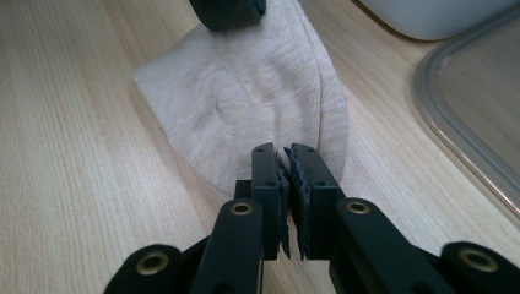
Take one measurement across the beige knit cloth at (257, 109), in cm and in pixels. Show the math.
Real size ≈ 6.6 cm
Endpoints: (178, 153), (333, 67)
Size in pixels = √((333 − 178)² + (153 − 67)²) = 177 px
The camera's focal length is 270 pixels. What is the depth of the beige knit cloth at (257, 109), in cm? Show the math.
Depth = focal length × real size ÷ size in pixels = 270 × 6.6 ÷ 177 = 10.1 cm
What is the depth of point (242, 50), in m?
0.105
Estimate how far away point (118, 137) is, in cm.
13.2
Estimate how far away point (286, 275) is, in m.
0.106
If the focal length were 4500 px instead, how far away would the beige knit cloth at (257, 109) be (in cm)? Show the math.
Depth = focal length × real size ÷ size in pixels = 4500 × 6.6 ÷ 177 = 167.8 cm
